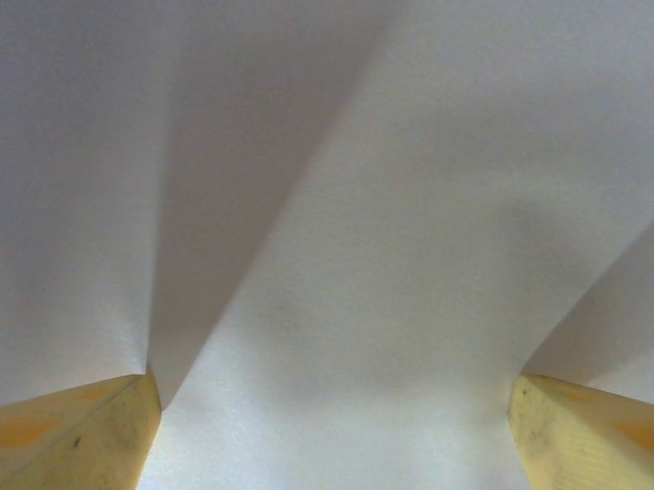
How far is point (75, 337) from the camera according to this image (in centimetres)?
8.7

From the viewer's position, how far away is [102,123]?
71mm

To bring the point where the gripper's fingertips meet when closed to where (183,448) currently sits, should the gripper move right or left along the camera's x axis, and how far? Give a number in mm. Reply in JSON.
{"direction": "left", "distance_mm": 37}

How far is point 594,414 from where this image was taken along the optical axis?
70 mm

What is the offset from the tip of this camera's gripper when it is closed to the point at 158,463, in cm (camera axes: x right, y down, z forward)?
(-4.4, 2.6, 0.6)

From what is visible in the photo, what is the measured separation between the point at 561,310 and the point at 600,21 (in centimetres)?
5.4

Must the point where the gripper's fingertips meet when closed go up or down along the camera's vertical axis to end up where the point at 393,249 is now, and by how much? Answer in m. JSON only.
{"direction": "up", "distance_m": 0.029}

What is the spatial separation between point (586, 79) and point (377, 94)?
0.117 feet

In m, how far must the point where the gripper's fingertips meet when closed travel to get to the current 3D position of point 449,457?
0.038

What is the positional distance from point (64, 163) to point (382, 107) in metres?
0.059

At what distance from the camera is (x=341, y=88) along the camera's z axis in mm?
69

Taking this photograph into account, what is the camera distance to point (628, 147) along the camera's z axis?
0.236 feet

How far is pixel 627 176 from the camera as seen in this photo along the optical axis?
0.074 meters

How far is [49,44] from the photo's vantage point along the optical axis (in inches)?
2.62

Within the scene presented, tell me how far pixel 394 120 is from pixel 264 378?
6.2 cm

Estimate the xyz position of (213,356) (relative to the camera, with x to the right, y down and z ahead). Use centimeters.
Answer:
(-2.5, 2.5, 8.9)

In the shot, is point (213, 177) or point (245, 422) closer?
point (213, 177)

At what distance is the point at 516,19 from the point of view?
0.212 feet

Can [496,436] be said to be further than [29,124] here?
Yes

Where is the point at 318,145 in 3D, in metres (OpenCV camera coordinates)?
(-0.002, -0.018, 0.072)

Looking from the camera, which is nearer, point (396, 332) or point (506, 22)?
point (506, 22)

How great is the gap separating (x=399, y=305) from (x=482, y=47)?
1.97 inches

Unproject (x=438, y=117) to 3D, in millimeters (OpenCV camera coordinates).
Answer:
(20, -22, 70)

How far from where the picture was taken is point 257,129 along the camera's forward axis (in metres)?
0.071
